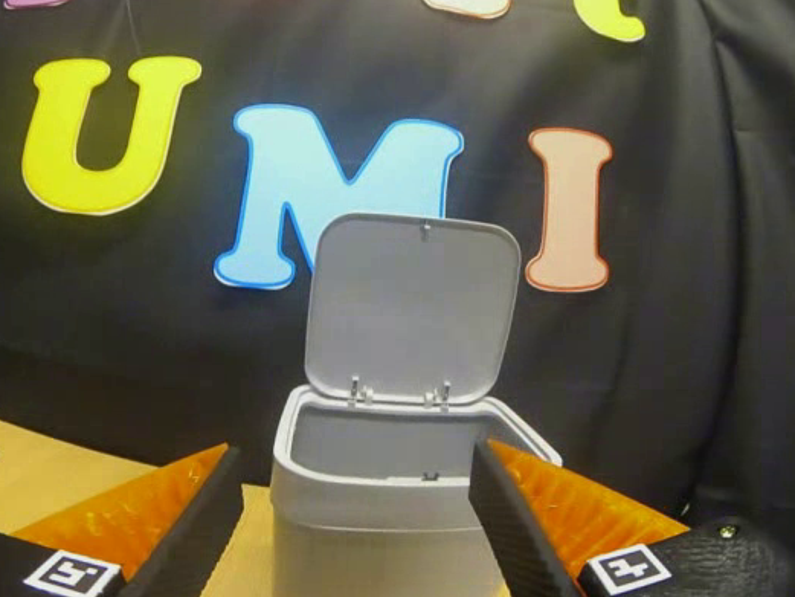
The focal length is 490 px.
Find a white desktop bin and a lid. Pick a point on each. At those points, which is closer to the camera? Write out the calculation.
White desktop bin: pixel (388, 576), depth ≈ 25.6 cm
Lid: pixel (414, 286), depth ≈ 43.3 cm
Comparison: 25.6 < 43.3
Closer to the camera: white desktop bin
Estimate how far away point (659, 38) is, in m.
0.790
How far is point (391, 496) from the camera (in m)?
0.259
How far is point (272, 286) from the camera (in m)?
0.685
